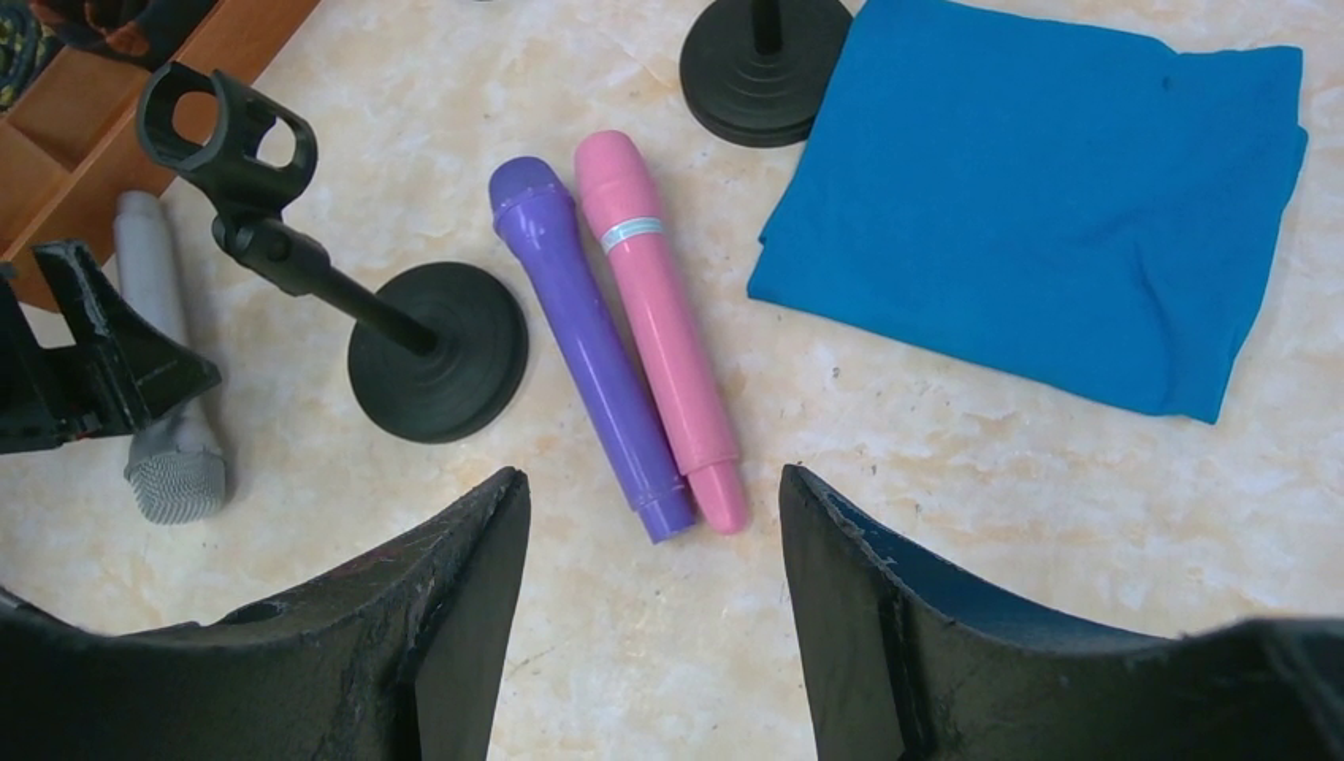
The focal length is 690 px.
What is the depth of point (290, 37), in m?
0.503
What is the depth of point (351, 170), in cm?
46.6
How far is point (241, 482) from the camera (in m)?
0.423
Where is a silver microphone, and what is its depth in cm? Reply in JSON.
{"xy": [175, 463], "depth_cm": 38.7}
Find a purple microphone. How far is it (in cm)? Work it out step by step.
Location: (530, 197)
Edge pixels: (508, 162), (687, 528)
Size in pixels = √((687 - 508)² + (528 - 162)²) = 407 px
Real size ≈ 22.9 cm
Distance from the camera = focal length · real size / size in pixels = 690 · 22.9 / 407 = 38.8 cm
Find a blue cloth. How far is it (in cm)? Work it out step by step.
Location: (1024, 222)
Edge pixels: (819, 115), (1273, 247)
Size in pixels = √((1273 - 819)² + (247 - 115)²) = 473 px
Real size ≈ 23.3 cm
Distance from the camera = focal length · real size / size in pixels = 690 · 23.3 / 473 = 34.0 cm
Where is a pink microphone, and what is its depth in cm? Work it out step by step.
Location: (618, 191)
Edge pixels: (597, 133), (730, 531)
Size in pixels = √((730 - 597)² + (531 - 133)²) = 420 px
Real size ≈ 23.4 cm
Distance from the camera = focal length · real size / size in pixels = 690 · 23.4 / 420 = 38.4 cm
